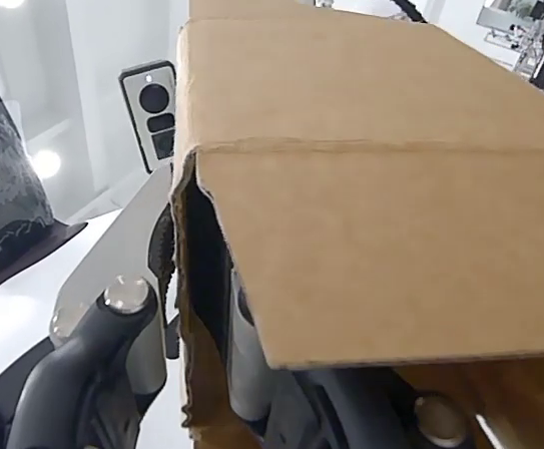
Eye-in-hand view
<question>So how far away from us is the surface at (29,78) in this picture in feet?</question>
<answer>10.6 feet</answer>
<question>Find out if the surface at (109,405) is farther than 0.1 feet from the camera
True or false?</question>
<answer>True</answer>
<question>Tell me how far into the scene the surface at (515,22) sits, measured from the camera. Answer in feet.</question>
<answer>21.2 feet</answer>
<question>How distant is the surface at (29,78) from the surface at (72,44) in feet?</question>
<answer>1.3 feet</answer>
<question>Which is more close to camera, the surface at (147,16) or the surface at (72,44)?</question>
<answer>The surface at (72,44)</answer>
